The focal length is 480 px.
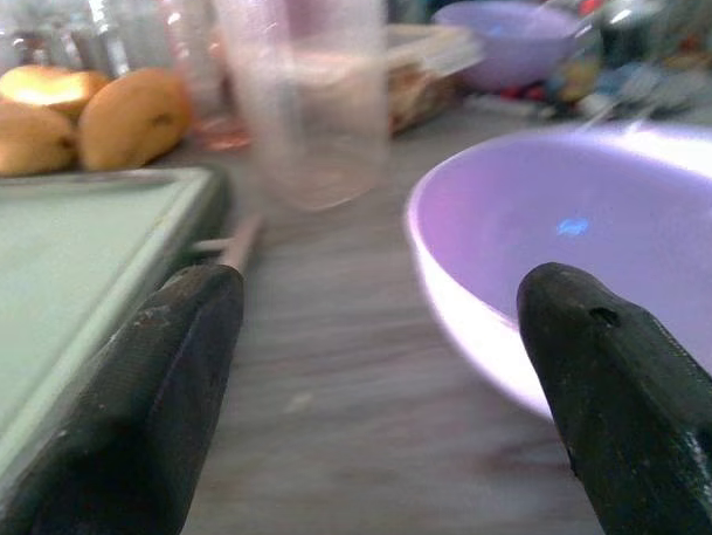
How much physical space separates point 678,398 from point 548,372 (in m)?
0.029

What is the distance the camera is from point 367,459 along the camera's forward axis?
5.93 inches

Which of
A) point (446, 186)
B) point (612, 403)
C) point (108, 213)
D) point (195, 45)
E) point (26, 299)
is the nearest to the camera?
point (612, 403)

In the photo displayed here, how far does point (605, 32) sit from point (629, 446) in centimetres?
54.4

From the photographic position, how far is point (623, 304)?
75 millimetres

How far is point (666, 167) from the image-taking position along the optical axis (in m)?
0.188

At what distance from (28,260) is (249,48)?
0.506 ft

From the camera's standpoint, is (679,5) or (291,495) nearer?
(291,495)

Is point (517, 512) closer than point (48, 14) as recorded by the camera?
Yes

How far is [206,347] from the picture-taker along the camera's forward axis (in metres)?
0.075

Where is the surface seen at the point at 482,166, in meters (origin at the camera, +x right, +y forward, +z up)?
(0.051, 0.189, 0.040)

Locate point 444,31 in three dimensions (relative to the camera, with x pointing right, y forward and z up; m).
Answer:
(0.071, 0.376, 0.190)

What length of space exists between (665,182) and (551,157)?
4.5 cm

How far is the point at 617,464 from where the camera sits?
66 mm

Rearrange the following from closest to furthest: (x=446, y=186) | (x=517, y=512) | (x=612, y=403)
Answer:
1. (x=612, y=403)
2. (x=517, y=512)
3. (x=446, y=186)

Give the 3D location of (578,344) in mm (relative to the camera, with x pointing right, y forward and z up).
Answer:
(35, 75, -12)

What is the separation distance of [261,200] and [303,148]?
54 mm

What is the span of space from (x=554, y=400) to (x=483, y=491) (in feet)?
0.230

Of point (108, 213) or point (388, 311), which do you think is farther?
point (108, 213)

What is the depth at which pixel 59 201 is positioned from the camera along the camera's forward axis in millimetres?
283

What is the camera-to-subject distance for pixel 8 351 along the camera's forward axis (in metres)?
0.175

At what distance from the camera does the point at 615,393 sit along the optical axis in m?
0.066

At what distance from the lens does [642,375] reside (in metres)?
0.062
